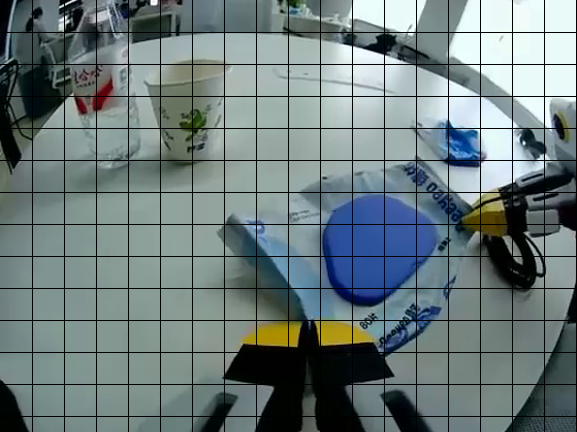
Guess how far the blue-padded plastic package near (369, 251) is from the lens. roughly 157 mm
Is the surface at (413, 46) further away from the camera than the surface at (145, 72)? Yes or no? yes
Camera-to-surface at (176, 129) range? roughly 175 mm
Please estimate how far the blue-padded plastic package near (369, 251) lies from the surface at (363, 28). roughly 3061 mm
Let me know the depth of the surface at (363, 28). roughly 2112 mm
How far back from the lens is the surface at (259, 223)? roughly 137 mm
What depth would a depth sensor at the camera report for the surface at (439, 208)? roughly 198 mm
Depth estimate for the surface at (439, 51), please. roughly 1904 mm
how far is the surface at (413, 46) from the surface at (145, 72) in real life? roughly 3209 mm
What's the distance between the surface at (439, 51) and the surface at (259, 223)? roughly 3115 mm
